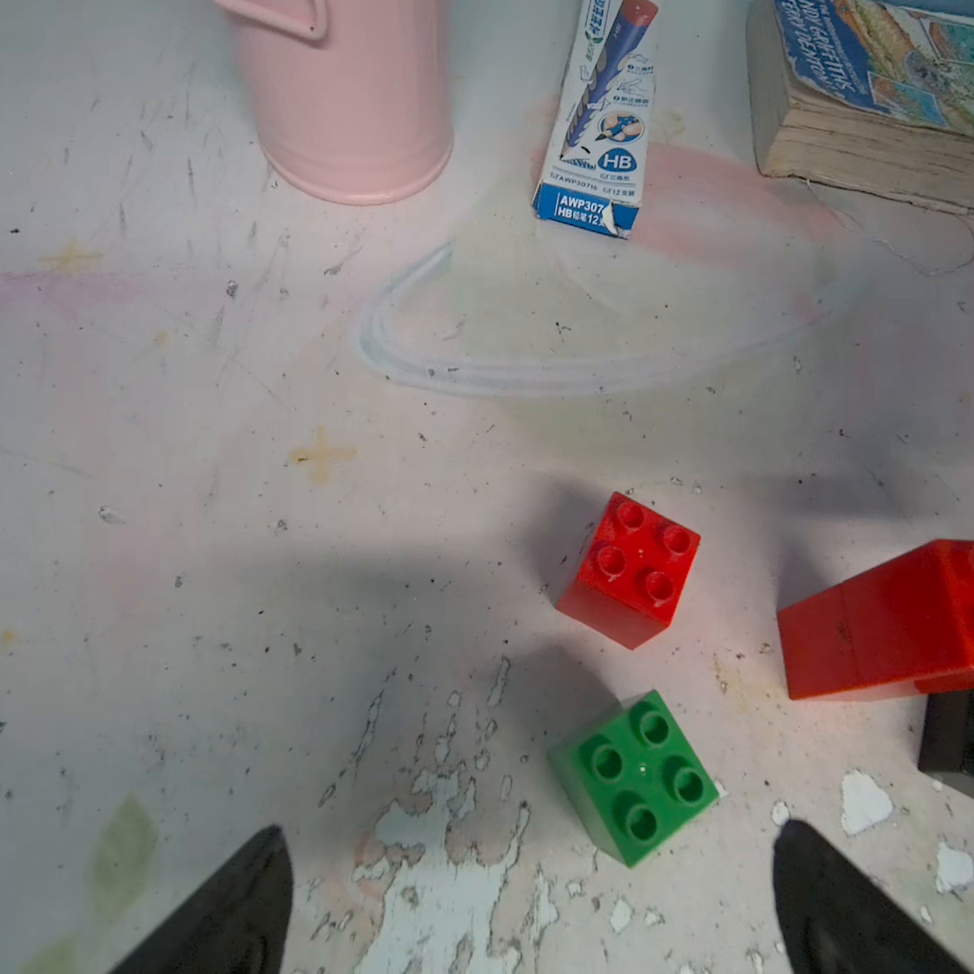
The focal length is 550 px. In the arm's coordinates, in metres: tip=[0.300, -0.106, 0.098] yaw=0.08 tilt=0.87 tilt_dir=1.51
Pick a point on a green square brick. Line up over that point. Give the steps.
Green square brick: pixel (633, 776)
Spot straight below the gripper: (489, 798)
Error right in the picture ≈ 0.036 m
Error up in the picture ≈ 0.006 m
Picture right, in the arm's axes = (cos(yaw), sin(yaw)) = (cos(0.08), sin(0.08)) = (0.997, 0.080)
Picture up, in the arm's axes = (-sin(yaw), cos(yaw)) = (-0.080, 0.997)
Move = error right × picture right + error up × picture up = 0.036 × (0.997, 0.080) + 0.006 × (-0.080, 0.997) = (0.035, 0.009) m
New position = tip + move = (0.300, -0.106) + (0.035, 0.009) = (0.335, -0.097) m
Distance to move = √(0.035² + 0.009²) = 0.036 m
Lined up to begin with (within 0.02 m)? 0.036 ≥ 0.02, so no
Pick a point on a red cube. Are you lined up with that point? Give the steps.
Red cube: pixel (622, 593)
Spot straight below the gripper: (489, 798)
Error right in the picture ≈ 0.036 m
Error up in the picture ≈ 0.054 m
Picture right, in the arm's axes = (cos(yaw), sin(yaw)) = (cos(0.08), sin(0.08)) = (0.997, 0.080)
Picture up, in the arm's axes = (-sin(yaw), cos(yaw)) = (-0.080, 0.997)
Move = error right × picture right + error up × picture up = 0.036 × (0.997, 0.080) + 0.054 × (-0.080, 0.997) = (0.032, 0.057) m
New position = tip + move = (0.300, -0.106) + (0.032, 0.057) = (0.332, -0.049) m
Distance to move = √(0.032² + 0.057²) = 0.065 m
Lined up (within 0.02 m)? 0.065 ≥ 0.02, so no
